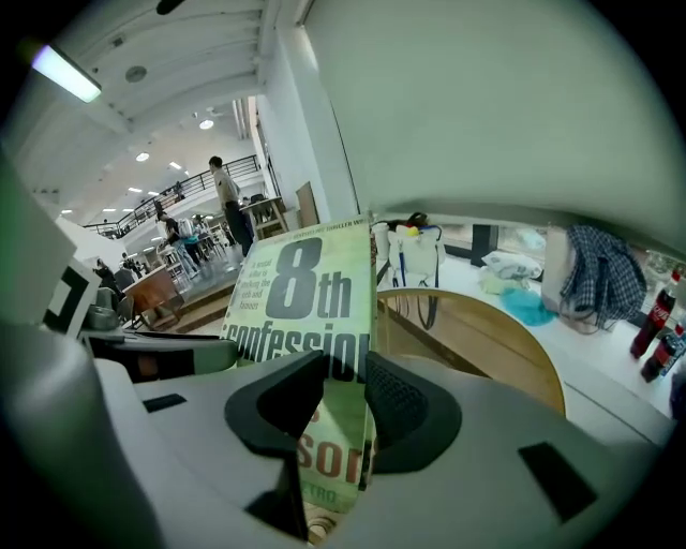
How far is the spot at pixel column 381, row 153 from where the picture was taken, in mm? 792 millimetres.
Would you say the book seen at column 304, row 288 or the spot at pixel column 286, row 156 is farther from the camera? The spot at pixel column 286, row 156.
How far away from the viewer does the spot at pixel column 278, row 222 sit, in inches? 90.1 inches.
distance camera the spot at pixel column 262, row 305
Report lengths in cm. 14.4 centimetres.
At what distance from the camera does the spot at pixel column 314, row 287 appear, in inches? 5.3 inches.
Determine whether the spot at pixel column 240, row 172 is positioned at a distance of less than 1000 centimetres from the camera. Yes.
